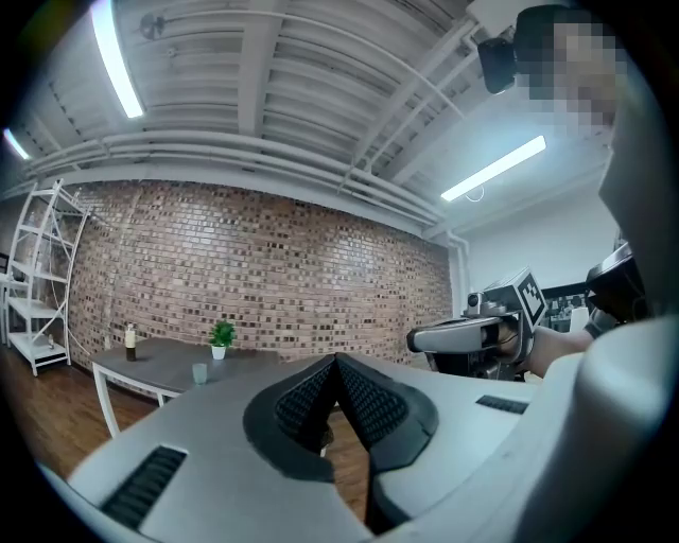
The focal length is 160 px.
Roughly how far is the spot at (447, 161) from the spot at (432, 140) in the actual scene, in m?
0.679 meters
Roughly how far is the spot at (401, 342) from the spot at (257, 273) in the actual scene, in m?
1.923 meters
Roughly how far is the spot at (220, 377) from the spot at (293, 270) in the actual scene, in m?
1.079 meters
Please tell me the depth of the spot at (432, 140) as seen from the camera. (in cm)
110.7 centimeters
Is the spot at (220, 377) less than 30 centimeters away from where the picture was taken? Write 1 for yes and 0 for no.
0
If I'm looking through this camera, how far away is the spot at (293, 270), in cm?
155.3 centimeters
